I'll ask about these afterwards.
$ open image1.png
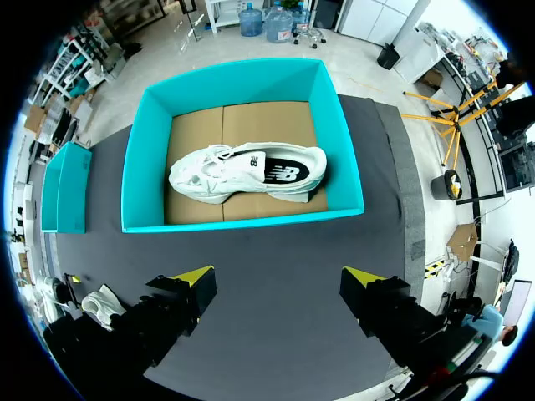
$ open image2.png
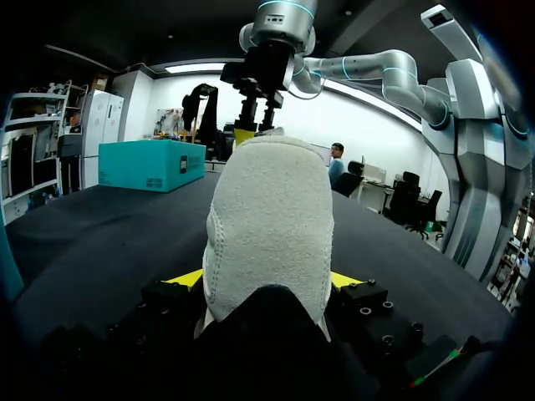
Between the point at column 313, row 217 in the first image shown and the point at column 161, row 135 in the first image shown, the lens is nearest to the point at column 313, row 217 in the first image shown.
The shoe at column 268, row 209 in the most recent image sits 7.3 cm from the camera.
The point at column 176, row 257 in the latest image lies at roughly 17.2 cm from the camera.
